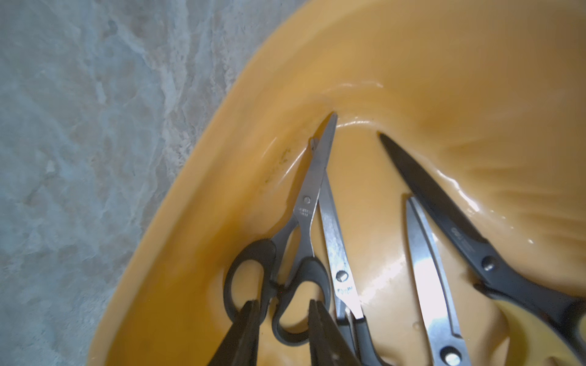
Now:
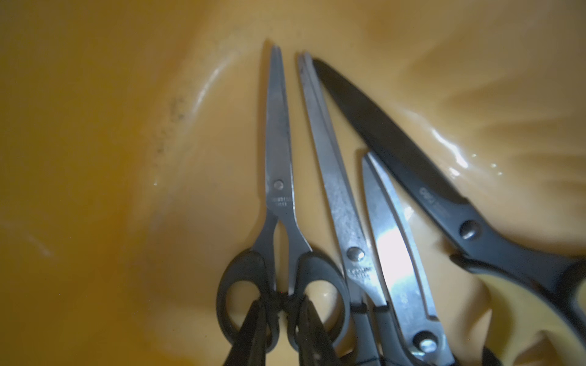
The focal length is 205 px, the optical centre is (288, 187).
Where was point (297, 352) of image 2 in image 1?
on the gripper
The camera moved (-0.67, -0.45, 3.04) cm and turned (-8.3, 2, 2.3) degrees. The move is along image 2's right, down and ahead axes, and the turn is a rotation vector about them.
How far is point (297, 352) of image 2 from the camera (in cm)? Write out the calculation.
In image 1: it moves with the camera, so can't triangulate
Depth by eye ≈ 6.1 cm
